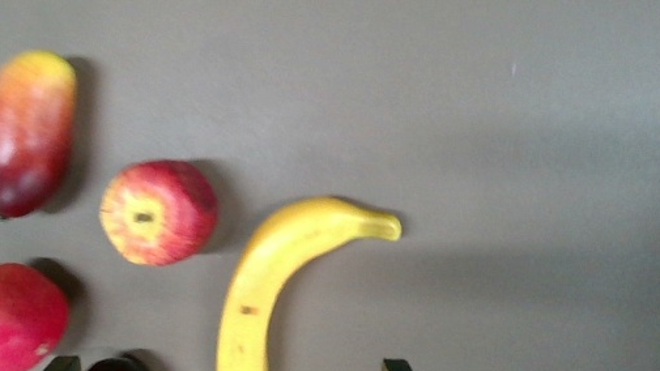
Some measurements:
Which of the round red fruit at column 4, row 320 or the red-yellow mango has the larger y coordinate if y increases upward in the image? the red-yellow mango
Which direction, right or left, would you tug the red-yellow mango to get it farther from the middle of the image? left
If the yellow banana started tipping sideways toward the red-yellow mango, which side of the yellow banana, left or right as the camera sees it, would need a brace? left
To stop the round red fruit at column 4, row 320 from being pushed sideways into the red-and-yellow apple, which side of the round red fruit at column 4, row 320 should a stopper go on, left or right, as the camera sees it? right
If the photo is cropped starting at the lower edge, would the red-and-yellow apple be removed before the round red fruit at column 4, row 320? no
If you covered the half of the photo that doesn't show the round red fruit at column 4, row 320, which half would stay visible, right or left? left
